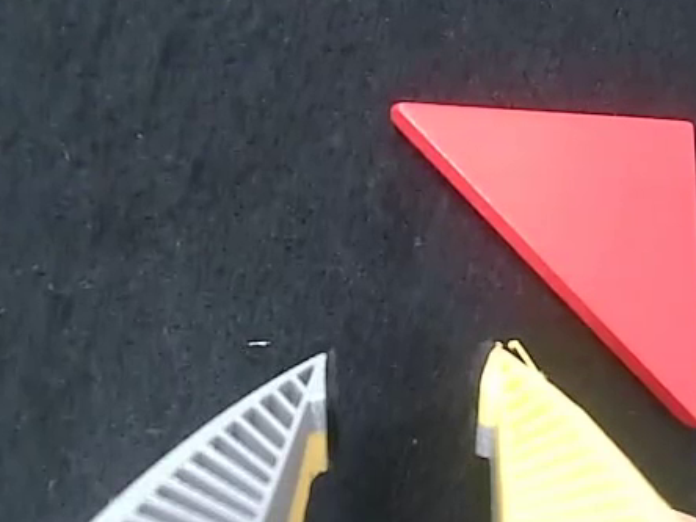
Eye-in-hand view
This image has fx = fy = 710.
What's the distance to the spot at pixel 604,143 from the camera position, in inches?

6.3 in

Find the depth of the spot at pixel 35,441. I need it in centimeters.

14.4 cm

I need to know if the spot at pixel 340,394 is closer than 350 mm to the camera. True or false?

true

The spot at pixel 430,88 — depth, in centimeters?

16.3 cm

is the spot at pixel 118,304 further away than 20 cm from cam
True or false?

false

